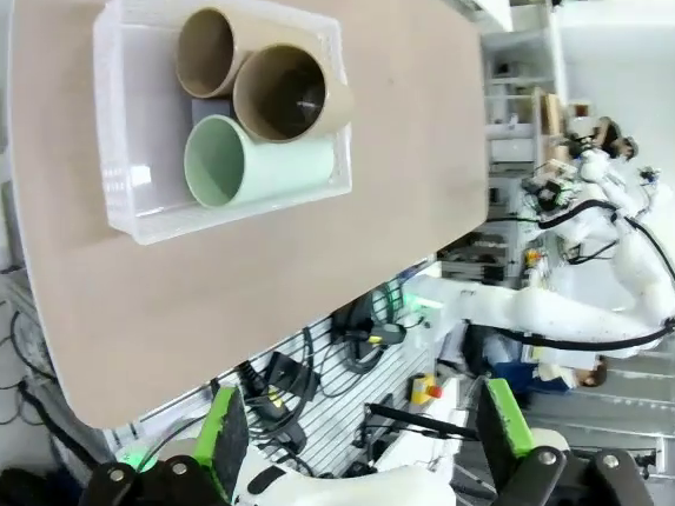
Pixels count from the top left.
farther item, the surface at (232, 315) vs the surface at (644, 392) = the surface at (644, 392)
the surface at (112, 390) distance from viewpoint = 34.6 cm
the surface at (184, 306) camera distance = 41.1 cm
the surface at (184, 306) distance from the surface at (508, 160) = 276.4 cm
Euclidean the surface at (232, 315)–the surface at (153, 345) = 10.3 cm
